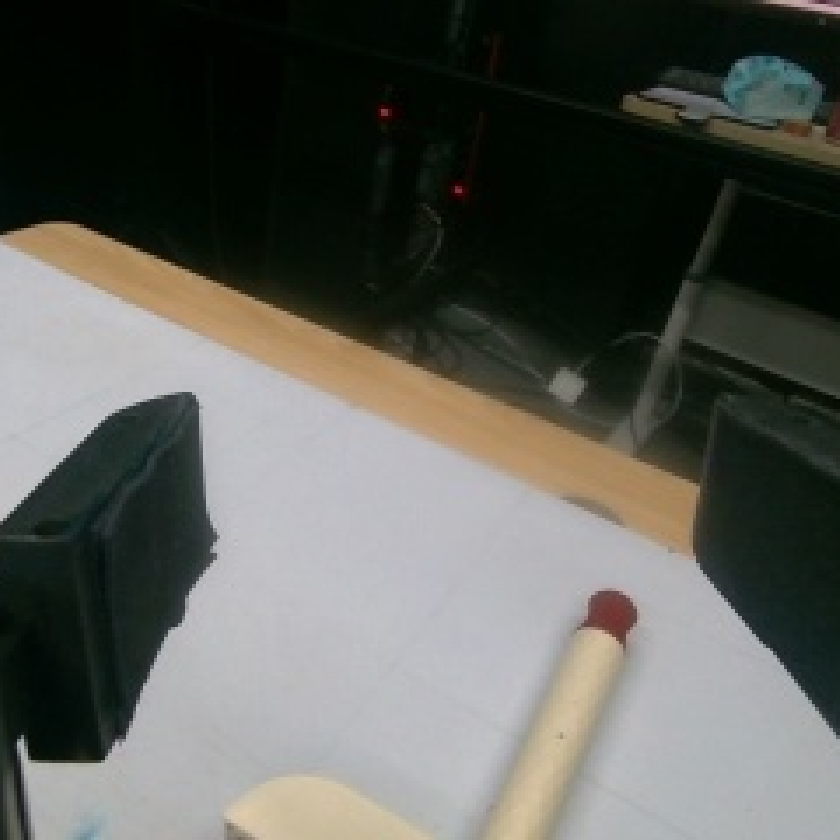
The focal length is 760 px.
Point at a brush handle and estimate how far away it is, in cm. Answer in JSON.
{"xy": [530, 806], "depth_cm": 25.5}
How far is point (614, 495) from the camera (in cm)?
45.6
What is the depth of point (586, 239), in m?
1.753
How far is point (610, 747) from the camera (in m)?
0.295
